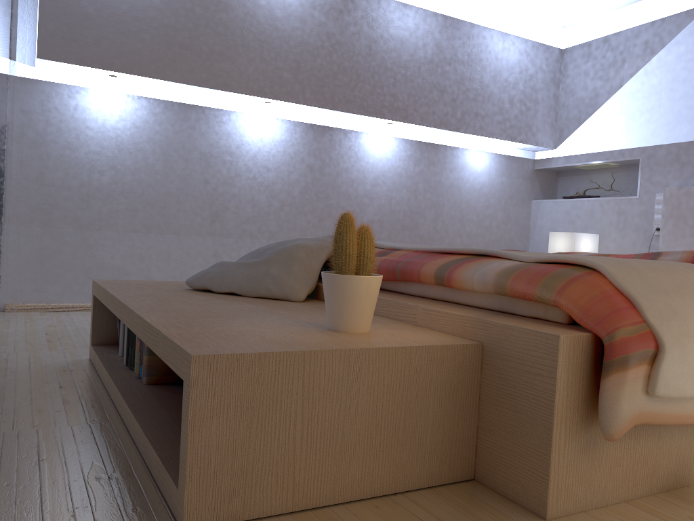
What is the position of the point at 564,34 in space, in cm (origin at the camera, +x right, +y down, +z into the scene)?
(181, -188, 500)

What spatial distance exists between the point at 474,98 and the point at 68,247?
3.05 metres

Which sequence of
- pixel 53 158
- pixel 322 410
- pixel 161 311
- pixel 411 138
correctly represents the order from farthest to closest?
pixel 411 138
pixel 53 158
pixel 161 311
pixel 322 410

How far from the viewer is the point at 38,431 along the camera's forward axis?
4.86 feet

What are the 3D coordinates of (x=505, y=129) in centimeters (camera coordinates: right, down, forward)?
(126, -104, 476)

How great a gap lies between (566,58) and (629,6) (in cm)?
62

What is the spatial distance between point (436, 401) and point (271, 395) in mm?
378

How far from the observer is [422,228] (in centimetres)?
470

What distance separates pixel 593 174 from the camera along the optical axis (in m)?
5.06

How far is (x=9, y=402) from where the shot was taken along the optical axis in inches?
66.9

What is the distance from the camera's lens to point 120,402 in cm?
164

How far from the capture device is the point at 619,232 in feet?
14.7

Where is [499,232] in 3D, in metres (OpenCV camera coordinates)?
(1.29, -0.24, 5.09)

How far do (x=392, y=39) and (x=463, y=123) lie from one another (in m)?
0.84

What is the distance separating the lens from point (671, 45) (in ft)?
13.7

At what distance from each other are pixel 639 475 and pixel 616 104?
391 cm

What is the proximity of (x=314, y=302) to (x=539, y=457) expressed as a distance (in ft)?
3.16

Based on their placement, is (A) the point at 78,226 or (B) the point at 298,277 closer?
(B) the point at 298,277

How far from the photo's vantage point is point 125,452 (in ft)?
4.50

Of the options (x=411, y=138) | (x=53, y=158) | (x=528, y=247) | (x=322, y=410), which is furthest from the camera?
(x=528, y=247)

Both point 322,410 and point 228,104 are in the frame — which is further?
point 228,104

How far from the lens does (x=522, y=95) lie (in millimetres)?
4829

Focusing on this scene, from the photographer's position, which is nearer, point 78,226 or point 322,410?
point 322,410
